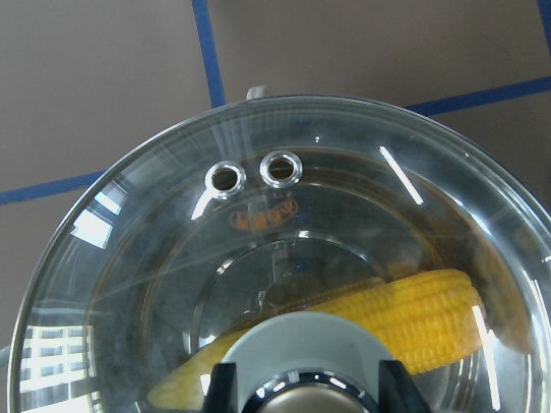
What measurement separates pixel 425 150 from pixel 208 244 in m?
0.12

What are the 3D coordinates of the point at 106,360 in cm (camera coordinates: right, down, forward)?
(-8.0, 7.3, 22.1)

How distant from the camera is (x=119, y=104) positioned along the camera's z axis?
34.1 cm

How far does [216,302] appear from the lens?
27.3 cm

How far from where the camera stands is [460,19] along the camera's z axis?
1.087 ft

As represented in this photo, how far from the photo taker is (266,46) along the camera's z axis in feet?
1.11

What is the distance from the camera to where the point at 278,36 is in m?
0.34

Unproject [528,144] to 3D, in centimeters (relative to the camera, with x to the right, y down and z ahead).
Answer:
(17.5, -4.3, 32.4)

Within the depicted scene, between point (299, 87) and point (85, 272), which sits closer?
point (85, 272)

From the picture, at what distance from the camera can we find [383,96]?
33.1cm

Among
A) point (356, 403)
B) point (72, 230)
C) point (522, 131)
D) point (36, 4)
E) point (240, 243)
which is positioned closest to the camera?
point (356, 403)

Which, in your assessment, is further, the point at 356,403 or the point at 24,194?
the point at 24,194

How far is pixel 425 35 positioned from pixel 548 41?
0.279ft

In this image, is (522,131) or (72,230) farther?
(522,131)

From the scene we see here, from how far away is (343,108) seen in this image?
0.21 meters

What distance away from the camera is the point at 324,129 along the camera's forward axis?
21.5 centimetres

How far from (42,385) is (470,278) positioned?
0.20 metres

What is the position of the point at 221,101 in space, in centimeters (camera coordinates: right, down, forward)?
(-3.9, -7.6, 33.8)

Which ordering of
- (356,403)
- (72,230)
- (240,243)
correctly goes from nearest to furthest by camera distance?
(356,403)
(72,230)
(240,243)

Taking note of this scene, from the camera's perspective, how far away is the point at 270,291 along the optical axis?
0.28 meters

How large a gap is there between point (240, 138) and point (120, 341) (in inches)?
4.47

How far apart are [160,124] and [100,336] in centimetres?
17.0

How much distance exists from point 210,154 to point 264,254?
3.12 inches
